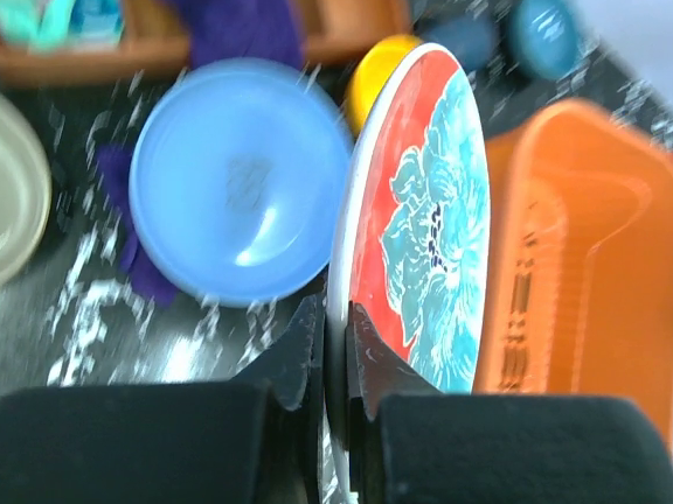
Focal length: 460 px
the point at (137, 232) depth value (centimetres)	34.5
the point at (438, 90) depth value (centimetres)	20.5
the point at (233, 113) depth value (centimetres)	38.3
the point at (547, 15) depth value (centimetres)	58.5
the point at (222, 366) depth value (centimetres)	41.1
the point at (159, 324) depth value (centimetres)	38.7
